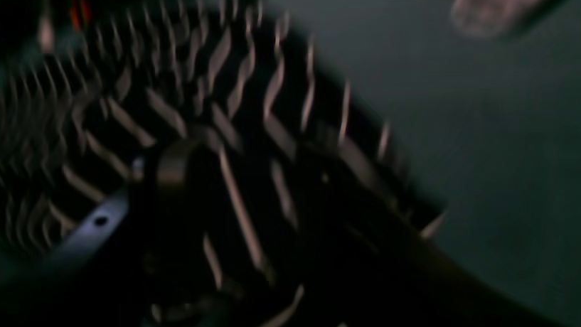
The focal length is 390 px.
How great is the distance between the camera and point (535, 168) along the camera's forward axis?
0.799 feet

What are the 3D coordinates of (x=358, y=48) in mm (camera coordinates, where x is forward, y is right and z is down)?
(317, 51, -90)

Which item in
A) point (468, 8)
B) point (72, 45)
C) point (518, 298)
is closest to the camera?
point (518, 298)

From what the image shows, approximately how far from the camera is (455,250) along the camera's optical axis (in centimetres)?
23.8

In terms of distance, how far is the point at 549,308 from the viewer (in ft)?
0.70

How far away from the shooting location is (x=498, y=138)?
0.26 m

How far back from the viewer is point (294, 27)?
1.137 ft

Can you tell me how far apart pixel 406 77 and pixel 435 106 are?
3.1cm

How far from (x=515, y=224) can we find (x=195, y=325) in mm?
210

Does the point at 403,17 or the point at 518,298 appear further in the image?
the point at 403,17

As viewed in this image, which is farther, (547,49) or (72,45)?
(72,45)

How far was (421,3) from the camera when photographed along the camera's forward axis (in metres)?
0.32

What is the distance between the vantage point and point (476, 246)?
0.771ft

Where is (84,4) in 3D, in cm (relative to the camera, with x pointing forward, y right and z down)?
(47.0, -26.1, -20.1)

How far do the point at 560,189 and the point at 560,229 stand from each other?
0.90 inches

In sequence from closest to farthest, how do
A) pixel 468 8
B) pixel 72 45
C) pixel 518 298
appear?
pixel 518 298 < pixel 468 8 < pixel 72 45

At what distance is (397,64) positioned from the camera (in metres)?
0.30

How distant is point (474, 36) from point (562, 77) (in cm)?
6.0

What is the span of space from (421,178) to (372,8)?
0.501 feet

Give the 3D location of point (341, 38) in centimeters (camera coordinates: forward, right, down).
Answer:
(32.6, 4.0, -10.1)

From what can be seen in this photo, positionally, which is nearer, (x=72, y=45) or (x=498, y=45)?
(x=498, y=45)

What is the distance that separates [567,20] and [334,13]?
16.0 cm

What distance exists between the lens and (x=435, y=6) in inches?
12.22
